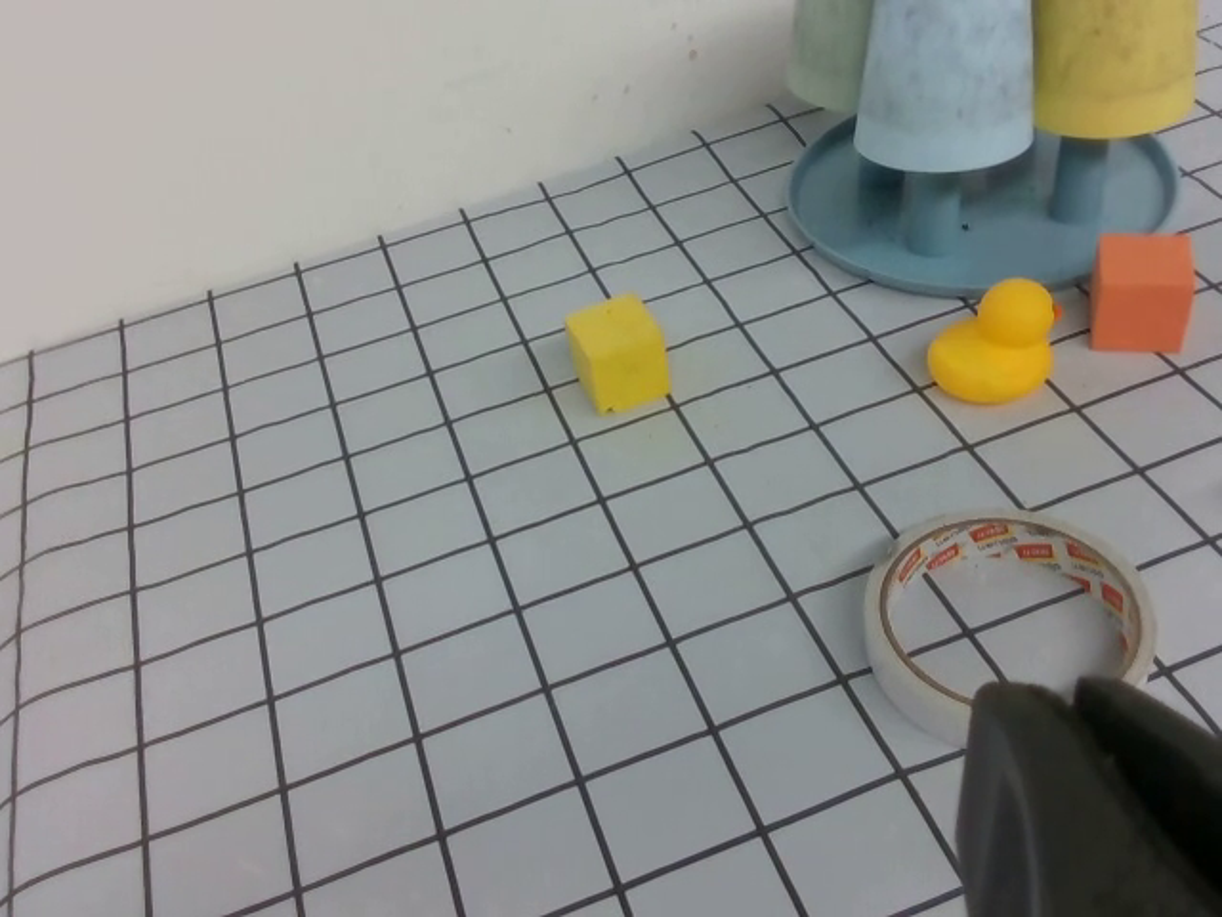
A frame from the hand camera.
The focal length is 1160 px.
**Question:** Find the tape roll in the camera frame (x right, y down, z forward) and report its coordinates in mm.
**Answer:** [137, 24, 417]

